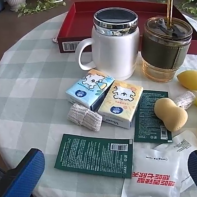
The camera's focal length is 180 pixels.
Do you know how wide the tan gourd-shaped puff seen at (170, 113) is? I need it in inches. Just the number.
1.3
